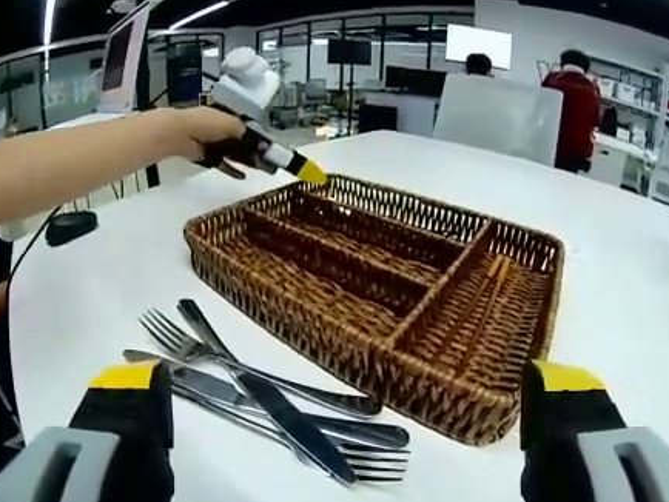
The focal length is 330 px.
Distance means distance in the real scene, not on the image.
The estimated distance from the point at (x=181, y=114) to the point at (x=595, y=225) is 73 cm.
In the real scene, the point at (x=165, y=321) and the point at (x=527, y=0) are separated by 518 cm, point to point.
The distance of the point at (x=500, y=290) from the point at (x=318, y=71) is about 584 cm.
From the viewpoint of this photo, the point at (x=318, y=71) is 516 cm away.
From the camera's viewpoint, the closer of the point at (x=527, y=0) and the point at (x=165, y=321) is the point at (x=165, y=321).
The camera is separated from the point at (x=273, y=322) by 27 cm.
